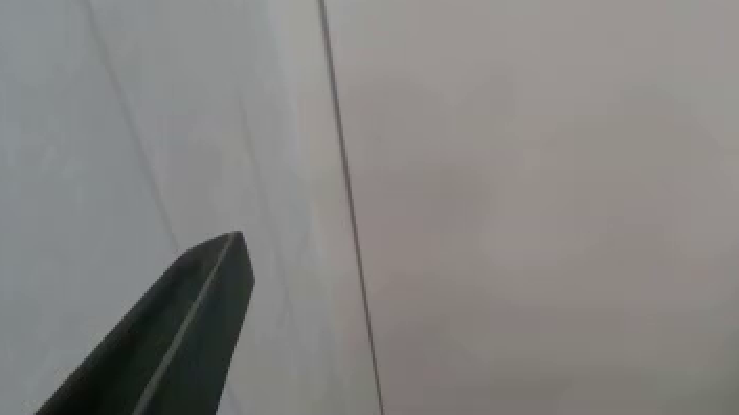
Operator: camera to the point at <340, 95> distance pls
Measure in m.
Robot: 0.518m.
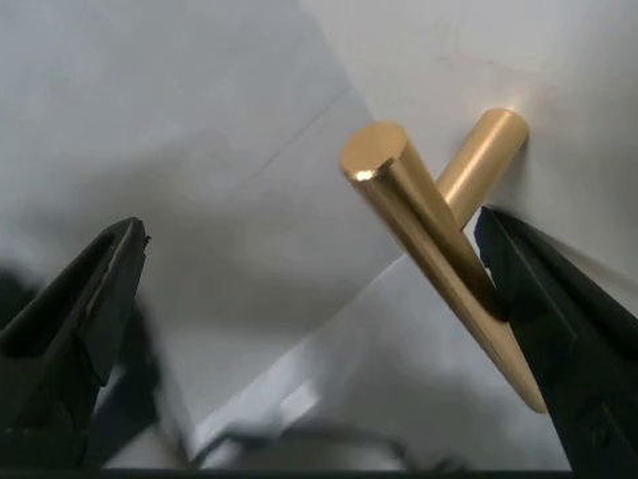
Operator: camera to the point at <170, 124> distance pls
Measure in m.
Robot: 0.561m.
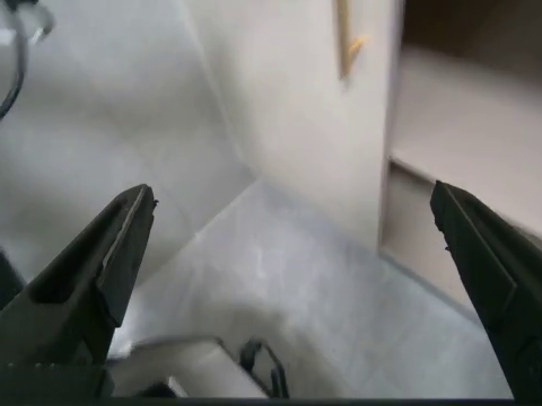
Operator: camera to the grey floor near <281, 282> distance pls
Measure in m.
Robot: 0.915m.
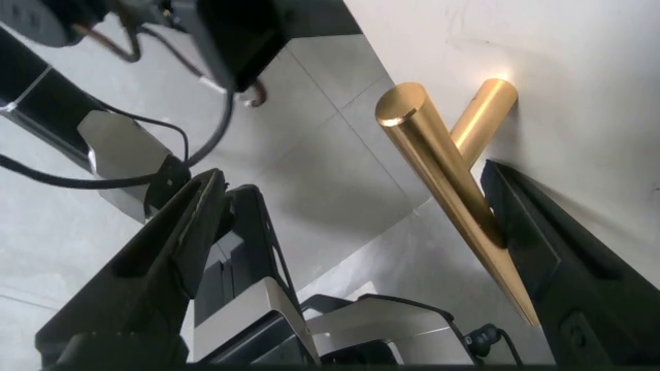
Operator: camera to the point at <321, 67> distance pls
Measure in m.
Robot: 0.625m.
